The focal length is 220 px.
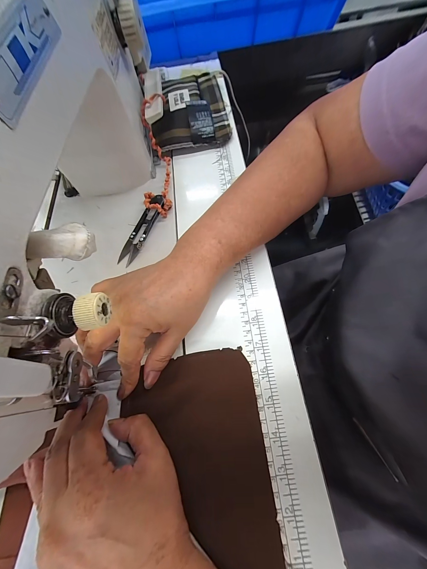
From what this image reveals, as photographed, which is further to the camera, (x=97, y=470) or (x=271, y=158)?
(x=271, y=158)

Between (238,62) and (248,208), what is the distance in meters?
0.511

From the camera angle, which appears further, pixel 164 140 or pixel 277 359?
pixel 164 140

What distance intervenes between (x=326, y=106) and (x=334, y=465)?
448 millimetres

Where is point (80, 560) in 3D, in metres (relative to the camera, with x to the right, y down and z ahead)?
(-0.075, 0.157, 0.131)

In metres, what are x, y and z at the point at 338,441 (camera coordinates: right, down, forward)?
(0.185, 0.230, 0.329)

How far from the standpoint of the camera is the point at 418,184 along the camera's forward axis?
0.189 metres

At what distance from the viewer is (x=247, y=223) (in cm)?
21.9

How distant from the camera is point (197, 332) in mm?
237

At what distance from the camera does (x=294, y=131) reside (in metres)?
0.237

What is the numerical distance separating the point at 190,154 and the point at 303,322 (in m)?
0.346

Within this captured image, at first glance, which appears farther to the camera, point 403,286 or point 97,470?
point 403,286

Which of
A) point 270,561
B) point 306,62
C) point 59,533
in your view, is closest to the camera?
point 59,533

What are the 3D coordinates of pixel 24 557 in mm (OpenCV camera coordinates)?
(-139, 202, 171)

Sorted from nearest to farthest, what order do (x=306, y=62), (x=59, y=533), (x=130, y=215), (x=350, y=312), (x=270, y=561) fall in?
(x=59, y=533), (x=270, y=561), (x=350, y=312), (x=130, y=215), (x=306, y=62)

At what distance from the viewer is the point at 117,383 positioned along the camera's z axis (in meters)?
0.221

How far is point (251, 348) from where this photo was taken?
0.734ft

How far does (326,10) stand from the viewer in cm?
42.3

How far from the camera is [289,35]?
460mm

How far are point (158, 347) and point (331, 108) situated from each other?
0.976 feet

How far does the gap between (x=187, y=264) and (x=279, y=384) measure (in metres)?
0.141

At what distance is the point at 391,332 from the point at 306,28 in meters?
0.633

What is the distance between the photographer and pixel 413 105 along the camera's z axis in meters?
0.174
